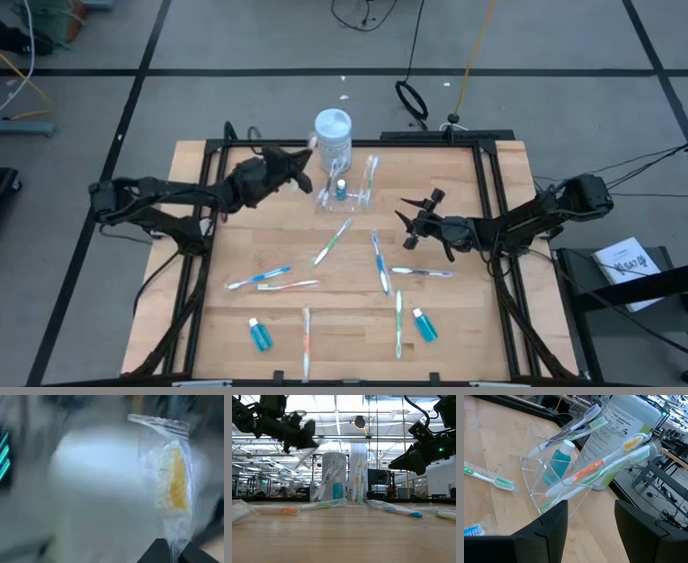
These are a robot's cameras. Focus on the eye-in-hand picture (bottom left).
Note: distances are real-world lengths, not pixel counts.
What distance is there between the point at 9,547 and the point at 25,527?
8.38 inches

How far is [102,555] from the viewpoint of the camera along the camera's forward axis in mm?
172

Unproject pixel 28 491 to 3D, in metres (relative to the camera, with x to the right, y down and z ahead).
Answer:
(-0.653, 0.106, 2.366)

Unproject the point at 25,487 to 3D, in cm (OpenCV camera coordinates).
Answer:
(-69.5, 7.3, 244.5)

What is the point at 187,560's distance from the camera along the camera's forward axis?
0.082 metres

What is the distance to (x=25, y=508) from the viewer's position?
2.128m

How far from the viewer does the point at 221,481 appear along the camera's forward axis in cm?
287.5

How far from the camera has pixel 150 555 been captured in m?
0.087

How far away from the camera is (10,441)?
7.407ft

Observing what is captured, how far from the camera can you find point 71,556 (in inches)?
6.97

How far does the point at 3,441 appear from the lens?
7.293ft

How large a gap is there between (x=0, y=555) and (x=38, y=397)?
208.8 cm

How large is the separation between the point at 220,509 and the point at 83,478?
484mm

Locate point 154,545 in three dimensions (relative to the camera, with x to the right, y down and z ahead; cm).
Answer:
(1.5, 2.3, 9.7)

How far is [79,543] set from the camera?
0.563 ft

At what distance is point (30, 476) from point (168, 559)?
2652 millimetres
